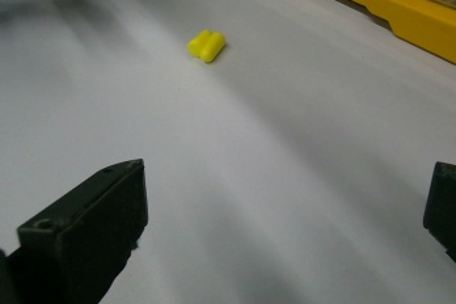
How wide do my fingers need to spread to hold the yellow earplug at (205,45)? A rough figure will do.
1in
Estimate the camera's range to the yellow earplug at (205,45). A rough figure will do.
8in
